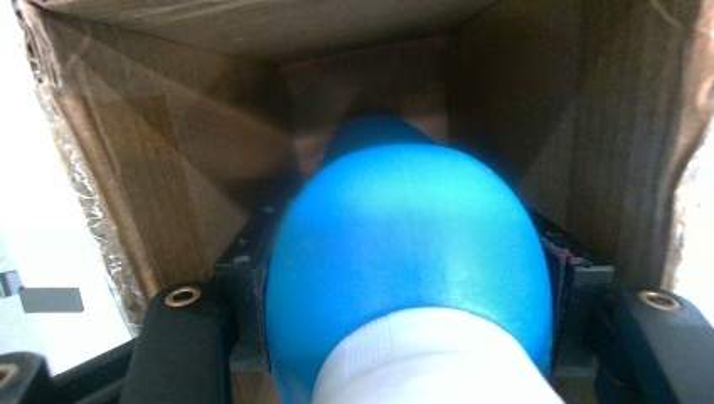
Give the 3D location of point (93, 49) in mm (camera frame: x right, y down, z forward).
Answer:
(-46, -27, 63)

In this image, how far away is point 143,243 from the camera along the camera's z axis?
0.073 m

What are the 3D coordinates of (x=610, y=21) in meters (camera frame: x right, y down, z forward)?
(0.053, -0.038, 0.076)

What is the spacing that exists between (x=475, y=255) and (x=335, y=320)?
27 millimetres

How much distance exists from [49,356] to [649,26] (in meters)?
0.411

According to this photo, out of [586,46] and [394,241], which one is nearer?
[394,241]

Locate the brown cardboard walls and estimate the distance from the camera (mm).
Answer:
[170, 160], 84 mm

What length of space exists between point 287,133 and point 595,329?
0.562 ft

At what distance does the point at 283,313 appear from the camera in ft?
0.222

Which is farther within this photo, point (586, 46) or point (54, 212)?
point (54, 212)

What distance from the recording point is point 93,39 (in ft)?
0.207

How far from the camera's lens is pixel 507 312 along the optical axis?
63 mm

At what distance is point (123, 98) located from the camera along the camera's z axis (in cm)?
7.0

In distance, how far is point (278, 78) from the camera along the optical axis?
197mm

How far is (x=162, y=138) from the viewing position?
0.082m

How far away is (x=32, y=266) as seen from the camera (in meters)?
0.272

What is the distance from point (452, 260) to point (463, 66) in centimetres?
13.8

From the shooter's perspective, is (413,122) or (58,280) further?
(58,280)
